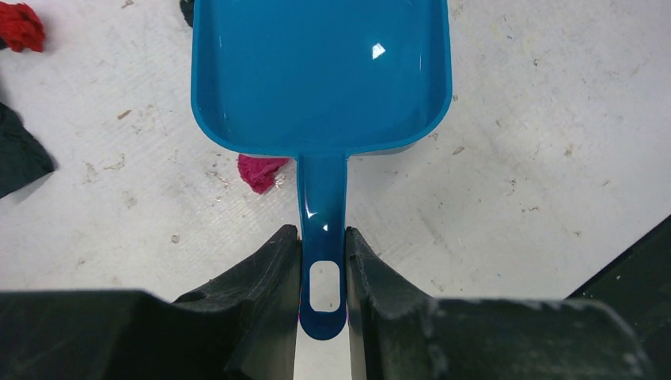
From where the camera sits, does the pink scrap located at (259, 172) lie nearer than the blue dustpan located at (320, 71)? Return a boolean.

False

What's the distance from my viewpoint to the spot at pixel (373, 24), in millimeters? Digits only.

157

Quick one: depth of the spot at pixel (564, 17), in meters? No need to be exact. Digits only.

0.29

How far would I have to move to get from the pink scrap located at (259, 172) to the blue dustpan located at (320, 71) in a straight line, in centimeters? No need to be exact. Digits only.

12

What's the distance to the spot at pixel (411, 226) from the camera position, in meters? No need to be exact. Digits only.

0.29

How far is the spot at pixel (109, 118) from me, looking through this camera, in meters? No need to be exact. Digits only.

0.28

